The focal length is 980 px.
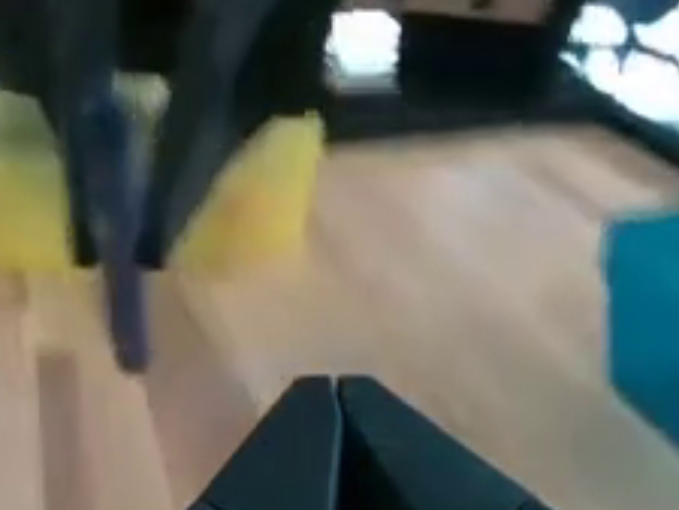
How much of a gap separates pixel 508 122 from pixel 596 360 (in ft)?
1.076

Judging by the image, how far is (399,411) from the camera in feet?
0.314

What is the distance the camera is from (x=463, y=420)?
385 millimetres

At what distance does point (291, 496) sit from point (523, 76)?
0.651 ft

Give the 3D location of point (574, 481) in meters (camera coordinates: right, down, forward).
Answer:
(0.082, 0.080, 0.355)

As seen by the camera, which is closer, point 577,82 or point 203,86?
point 203,86

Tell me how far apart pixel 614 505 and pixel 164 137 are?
0.749 feet

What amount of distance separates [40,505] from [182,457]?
5.4cm

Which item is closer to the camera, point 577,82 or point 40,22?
point 40,22

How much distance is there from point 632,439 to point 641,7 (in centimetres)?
367.7

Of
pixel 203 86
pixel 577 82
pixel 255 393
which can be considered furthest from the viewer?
pixel 577 82

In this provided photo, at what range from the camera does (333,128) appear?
26.57 inches

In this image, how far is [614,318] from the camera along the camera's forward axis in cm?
40.1

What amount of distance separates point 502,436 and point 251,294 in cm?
15.2

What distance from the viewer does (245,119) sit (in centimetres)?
19.8

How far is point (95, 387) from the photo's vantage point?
0.397 meters

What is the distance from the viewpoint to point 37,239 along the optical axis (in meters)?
0.480

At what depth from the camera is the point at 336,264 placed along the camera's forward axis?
50.7cm

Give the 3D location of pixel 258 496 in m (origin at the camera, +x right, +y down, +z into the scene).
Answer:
(-0.006, 0.019, 0.075)

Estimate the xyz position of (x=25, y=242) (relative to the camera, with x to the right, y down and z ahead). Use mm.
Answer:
(-159, -6, 479)

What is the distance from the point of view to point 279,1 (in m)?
0.196

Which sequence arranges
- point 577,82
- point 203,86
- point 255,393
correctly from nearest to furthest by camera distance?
point 203,86 < point 255,393 < point 577,82
